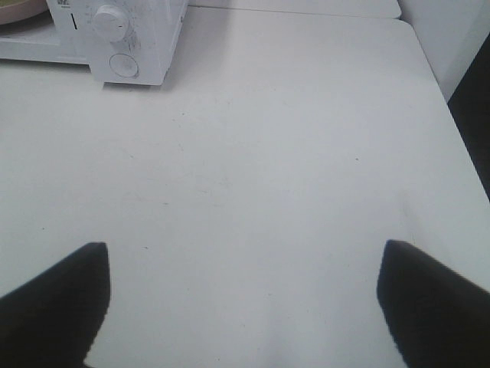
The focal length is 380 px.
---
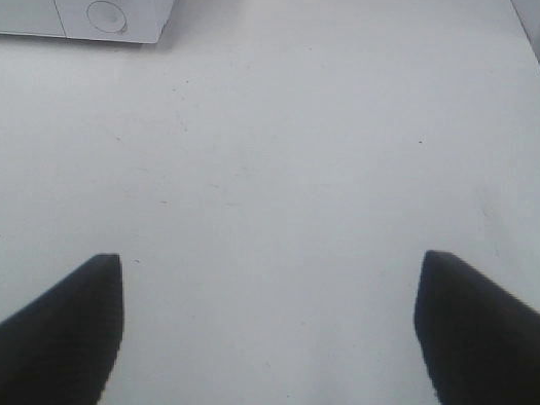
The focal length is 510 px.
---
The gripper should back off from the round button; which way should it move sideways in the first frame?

Right.

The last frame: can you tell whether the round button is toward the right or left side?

Left.

